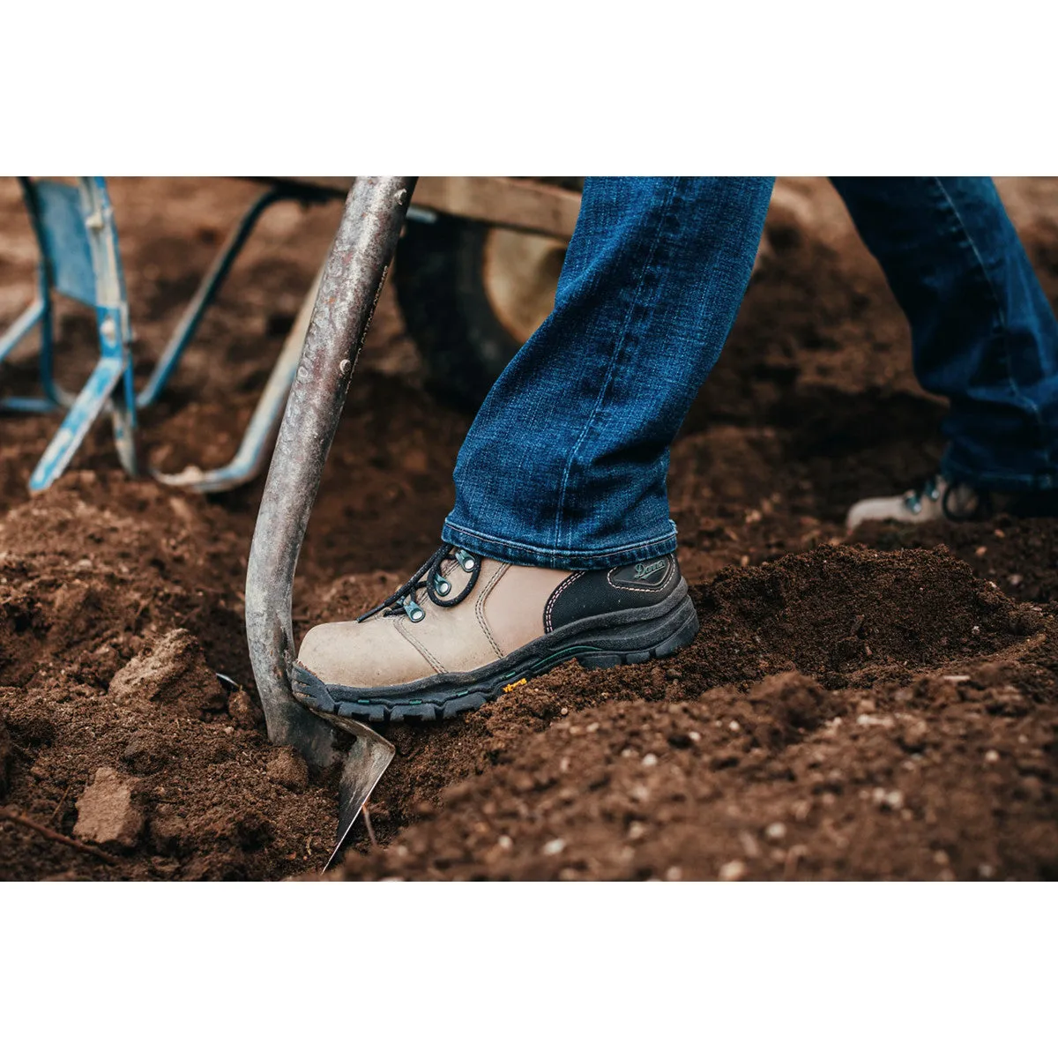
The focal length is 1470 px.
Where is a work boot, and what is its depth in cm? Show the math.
Location: (487, 634)
Edge pixels: (293, 678), (687, 592)
Apparent size = sqrt((687 - 293)**2 + (678 - 592)**2) = 403 px
Real size ~ 28.7 cm
Distance from the camera = focal length * real size / apparent size = 1470 * 28.7 / 403 = 104.7 cm
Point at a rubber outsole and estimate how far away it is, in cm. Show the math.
Location: (503, 670)
Edge pixels: (313, 711), (697, 625)
Apparent size = sqrt((697 - 313)**2 + (711 - 625)**2) = 394 px
Real size ~ 28.1 cm
Distance from the camera = focal length * real size / apparent size = 1470 * 28.1 / 394 = 104.8 cm
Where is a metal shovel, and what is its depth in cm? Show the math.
Location: (305, 473)
Edge pixels: (331, 859), (363, 176)
Apparent size = sqrt((363 - 331)**2 + (859 - 176)**2) = 684 px
Real size ~ 48.9 cm
Distance from the camera = focal length * real size / apparent size = 1470 * 48.9 / 684 = 105.1 cm
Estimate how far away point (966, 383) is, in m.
1.223
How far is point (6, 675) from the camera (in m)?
1.112
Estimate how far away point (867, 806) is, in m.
0.853
